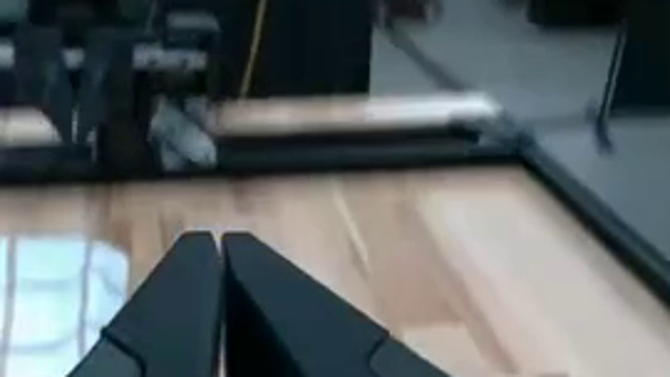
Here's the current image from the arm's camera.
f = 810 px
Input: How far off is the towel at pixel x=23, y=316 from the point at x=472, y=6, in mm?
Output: ~4120 mm
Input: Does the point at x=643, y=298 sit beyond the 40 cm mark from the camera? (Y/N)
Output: Y
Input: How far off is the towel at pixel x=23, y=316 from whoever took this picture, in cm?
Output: ~56.2 cm
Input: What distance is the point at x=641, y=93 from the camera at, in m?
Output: ~2.986 m
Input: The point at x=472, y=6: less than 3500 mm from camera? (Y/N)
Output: N
